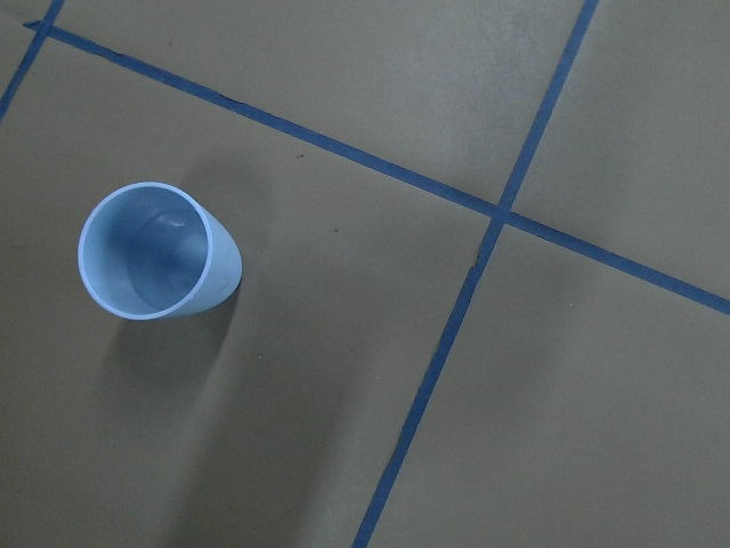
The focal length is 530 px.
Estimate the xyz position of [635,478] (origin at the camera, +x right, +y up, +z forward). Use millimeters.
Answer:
(191, -147, 374)

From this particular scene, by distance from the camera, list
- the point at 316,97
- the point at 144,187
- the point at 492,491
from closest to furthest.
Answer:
the point at 144,187 → the point at 492,491 → the point at 316,97

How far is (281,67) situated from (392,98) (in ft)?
0.302

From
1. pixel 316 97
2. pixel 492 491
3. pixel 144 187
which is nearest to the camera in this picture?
pixel 144 187

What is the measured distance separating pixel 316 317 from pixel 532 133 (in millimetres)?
216

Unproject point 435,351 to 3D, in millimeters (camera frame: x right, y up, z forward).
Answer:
(51, -58, 390)

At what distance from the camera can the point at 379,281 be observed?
39.6 cm

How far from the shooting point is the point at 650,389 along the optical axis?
1.246 feet

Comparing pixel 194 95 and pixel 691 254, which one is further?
pixel 194 95

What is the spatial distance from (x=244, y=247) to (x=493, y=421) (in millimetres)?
226

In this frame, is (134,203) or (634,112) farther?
(634,112)

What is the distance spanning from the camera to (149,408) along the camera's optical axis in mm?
394

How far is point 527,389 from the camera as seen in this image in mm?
384

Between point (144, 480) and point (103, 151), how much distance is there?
25.4 centimetres

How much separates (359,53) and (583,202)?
207 mm

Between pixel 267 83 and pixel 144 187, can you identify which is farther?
pixel 267 83

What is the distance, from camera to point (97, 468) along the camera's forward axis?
0.391 m

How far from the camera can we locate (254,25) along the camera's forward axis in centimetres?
42.2

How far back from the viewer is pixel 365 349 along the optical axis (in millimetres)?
392

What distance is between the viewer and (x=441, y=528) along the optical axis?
1.234ft

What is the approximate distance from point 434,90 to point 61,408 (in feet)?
1.223

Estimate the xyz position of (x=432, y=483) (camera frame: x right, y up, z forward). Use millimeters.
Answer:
(48, -152, 380)

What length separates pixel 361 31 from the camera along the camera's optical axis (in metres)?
0.417
